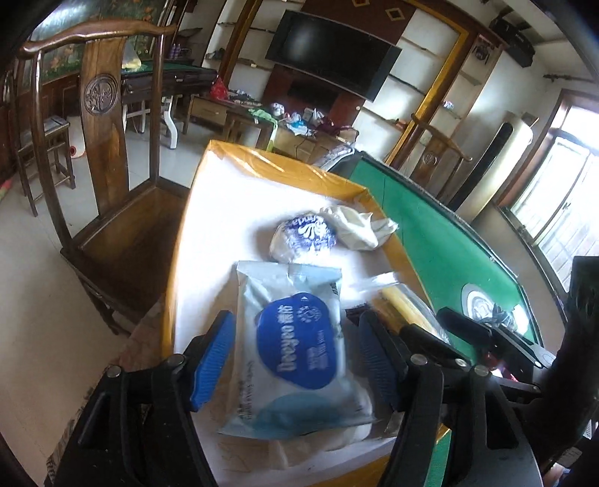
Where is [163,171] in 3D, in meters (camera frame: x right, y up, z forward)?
(-0.979, 0.612, 1.412)

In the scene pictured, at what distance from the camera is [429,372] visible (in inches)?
2.61

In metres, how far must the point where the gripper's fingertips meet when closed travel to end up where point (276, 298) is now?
0.027

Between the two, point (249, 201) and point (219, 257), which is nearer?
point (219, 257)

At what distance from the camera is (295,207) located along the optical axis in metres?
0.271

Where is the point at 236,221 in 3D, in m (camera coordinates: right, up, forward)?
(-0.058, 0.032, 0.216)

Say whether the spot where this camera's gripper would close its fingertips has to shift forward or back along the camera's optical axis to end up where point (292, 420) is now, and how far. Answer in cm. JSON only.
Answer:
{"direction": "back", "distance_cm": 3.2}

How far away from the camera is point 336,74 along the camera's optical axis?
173.5 cm

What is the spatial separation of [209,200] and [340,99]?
94.21 inches

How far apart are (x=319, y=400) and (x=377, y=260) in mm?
207

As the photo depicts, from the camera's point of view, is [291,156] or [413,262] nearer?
[413,262]

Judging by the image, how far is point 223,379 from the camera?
122mm

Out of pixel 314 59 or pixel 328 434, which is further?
pixel 314 59

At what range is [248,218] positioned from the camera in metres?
0.226

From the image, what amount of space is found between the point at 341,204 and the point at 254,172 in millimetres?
131

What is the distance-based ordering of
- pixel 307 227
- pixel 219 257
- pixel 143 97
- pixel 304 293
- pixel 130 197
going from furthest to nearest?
pixel 143 97 → pixel 130 197 → pixel 307 227 → pixel 219 257 → pixel 304 293

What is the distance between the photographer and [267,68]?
1.947 metres

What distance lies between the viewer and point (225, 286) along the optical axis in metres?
0.168

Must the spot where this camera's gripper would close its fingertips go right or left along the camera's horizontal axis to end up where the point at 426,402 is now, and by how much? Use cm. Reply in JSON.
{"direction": "right", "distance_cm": 4.1}

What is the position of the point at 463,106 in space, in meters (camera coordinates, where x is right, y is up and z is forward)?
(1.629, 1.444, 1.446)

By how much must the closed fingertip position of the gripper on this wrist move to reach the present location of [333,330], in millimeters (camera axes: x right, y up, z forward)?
(22, -11, 3)

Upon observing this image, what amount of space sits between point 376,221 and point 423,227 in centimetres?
25.7

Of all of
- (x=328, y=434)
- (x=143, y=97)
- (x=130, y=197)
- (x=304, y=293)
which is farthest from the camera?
(x=143, y=97)

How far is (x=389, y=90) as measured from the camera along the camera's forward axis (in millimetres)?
1737

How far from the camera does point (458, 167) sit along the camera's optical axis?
1.098m

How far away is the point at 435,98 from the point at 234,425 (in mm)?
2568

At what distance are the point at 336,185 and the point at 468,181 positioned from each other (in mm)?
2147
